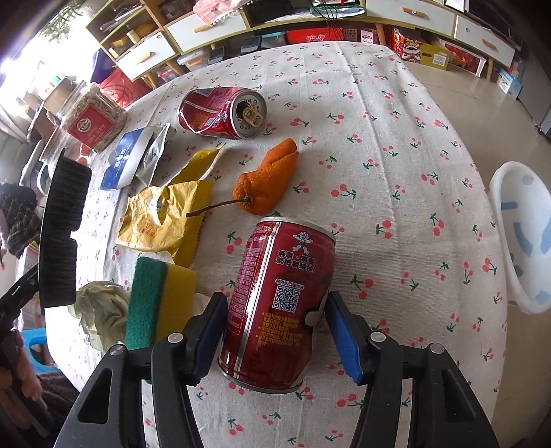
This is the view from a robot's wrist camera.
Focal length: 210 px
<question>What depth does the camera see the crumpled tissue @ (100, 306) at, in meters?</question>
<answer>0.13 m</answer>
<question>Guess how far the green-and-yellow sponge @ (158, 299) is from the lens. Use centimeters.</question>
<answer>11 cm</answer>
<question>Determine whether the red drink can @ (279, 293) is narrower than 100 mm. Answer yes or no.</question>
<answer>yes</answer>
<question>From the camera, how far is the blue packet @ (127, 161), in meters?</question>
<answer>0.19 m</answer>
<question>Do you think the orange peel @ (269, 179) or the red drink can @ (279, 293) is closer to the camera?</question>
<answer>the red drink can</answer>
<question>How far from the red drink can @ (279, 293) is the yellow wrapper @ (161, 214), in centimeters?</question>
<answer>15 cm</answer>
